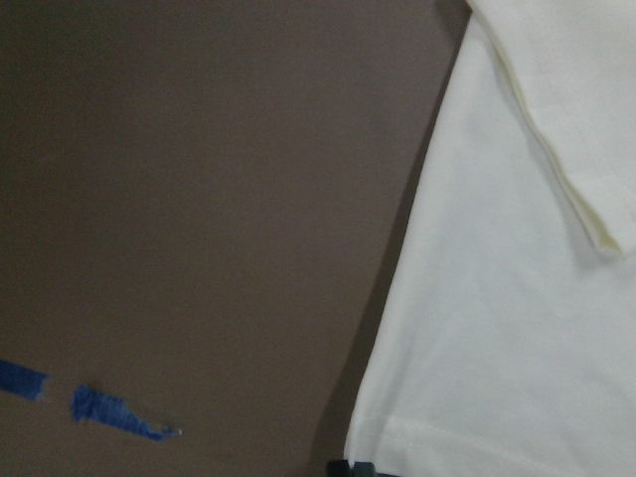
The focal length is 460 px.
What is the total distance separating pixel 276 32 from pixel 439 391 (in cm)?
14.3

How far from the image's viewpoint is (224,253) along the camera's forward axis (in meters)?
0.166

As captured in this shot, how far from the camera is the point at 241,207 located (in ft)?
0.547

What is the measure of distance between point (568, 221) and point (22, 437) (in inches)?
8.30

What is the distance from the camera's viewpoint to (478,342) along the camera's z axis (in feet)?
0.547

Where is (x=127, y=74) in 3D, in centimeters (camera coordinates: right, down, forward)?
(-6.9, -6.1, 16.8)

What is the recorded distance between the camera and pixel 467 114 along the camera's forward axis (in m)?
0.168

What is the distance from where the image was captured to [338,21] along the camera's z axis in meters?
0.170

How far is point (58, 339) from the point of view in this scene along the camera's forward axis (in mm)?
164

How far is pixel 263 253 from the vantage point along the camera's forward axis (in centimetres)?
16.6

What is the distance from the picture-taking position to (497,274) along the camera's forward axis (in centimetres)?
16.7

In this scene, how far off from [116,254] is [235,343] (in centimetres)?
5.3

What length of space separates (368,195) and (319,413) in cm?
8.0

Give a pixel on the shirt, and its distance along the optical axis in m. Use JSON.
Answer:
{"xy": [517, 329], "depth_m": 0.167}

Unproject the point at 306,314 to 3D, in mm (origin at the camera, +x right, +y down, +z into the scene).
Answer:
(-4, 26, 166)
